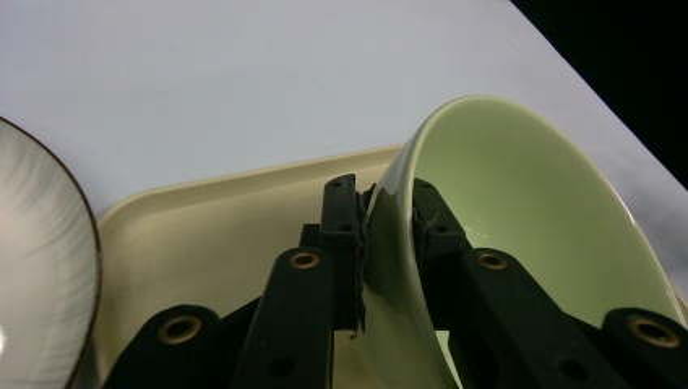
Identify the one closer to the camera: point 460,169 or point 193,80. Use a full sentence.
Looking at point 460,169 and point 193,80, the camera sits closer to point 460,169.

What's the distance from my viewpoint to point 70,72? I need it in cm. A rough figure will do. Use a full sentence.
Point 70,72 sits 20cm from the camera.

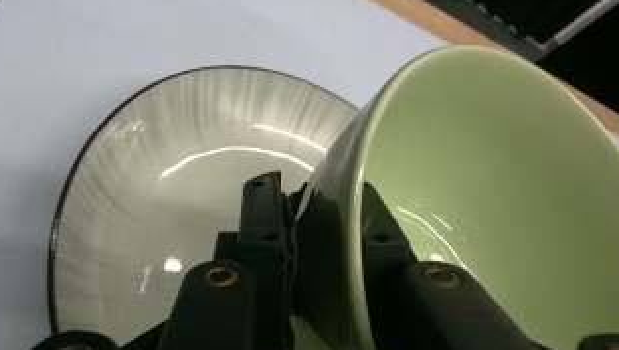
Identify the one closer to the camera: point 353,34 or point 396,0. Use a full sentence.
Looking at point 353,34 and point 396,0, the camera sits closer to point 353,34.

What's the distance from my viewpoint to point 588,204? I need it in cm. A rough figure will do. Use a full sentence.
Point 588,204 sits 18cm from the camera.

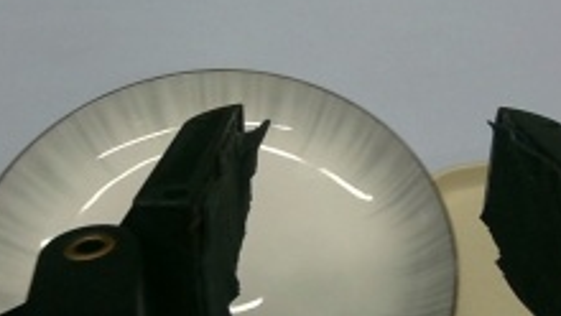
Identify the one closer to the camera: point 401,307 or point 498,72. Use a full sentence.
Looking at point 401,307 and point 498,72, the camera sits closer to point 401,307.

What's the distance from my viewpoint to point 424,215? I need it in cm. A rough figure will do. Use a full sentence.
Point 424,215 sits 23cm from the camera.

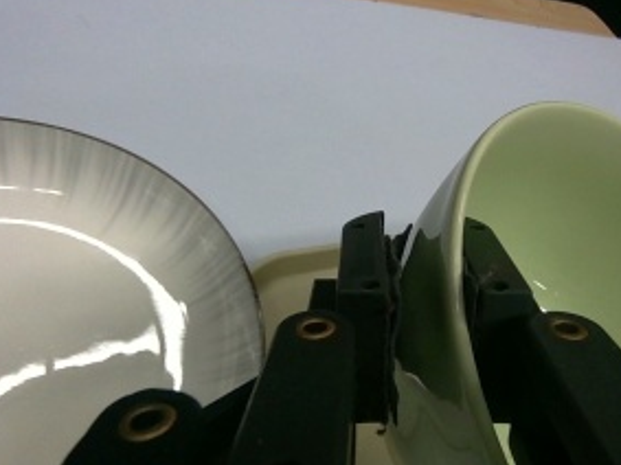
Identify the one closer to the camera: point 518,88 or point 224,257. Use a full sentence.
Looking at point 518,88 and point 224,257, the camera sits closer to point 224,257.

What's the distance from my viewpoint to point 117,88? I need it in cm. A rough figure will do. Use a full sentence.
Point 117,88 sits 26cm from the camera.

